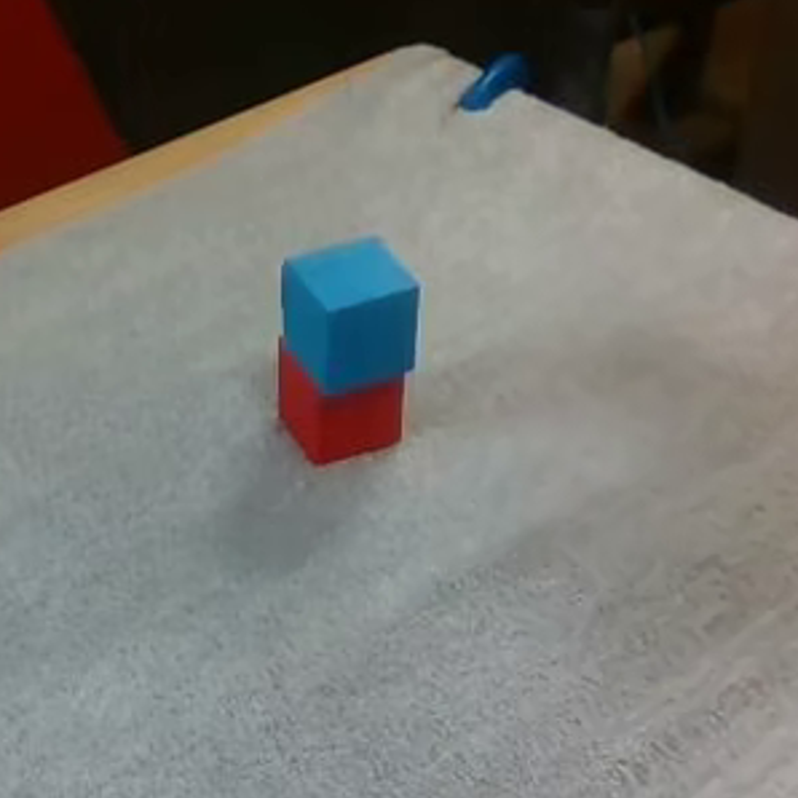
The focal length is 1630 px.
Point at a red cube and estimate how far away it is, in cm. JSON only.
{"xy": [344, 427], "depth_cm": 64.5}
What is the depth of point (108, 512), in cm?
63.7
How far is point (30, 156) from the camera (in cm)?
117.2
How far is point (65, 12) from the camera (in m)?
1.123
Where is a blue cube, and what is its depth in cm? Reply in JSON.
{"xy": [349, 295], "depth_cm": 60.7}
